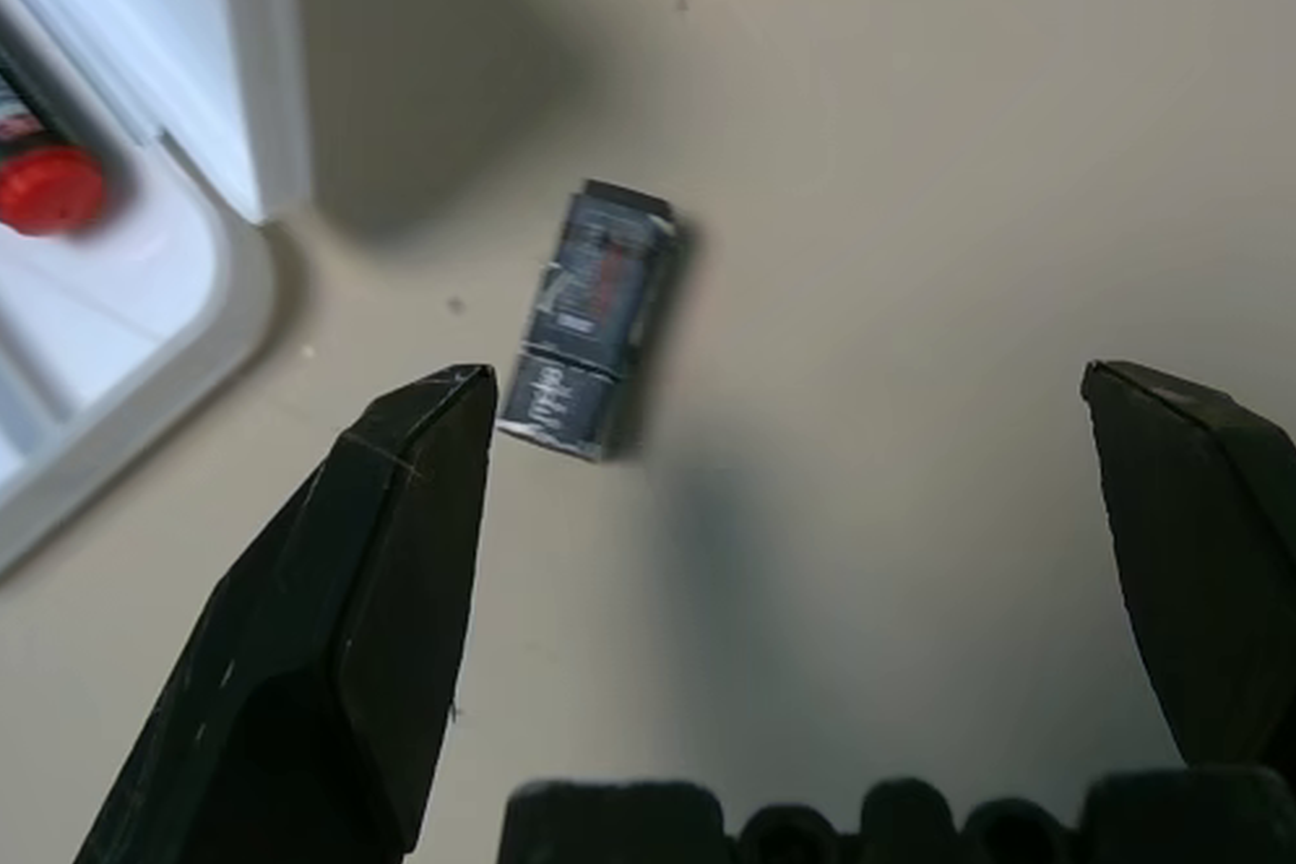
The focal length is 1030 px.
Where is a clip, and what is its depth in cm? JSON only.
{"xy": [589, 318], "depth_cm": 16.5}
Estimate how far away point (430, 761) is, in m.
0.096
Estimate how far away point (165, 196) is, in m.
0.180
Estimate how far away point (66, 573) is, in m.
0.171
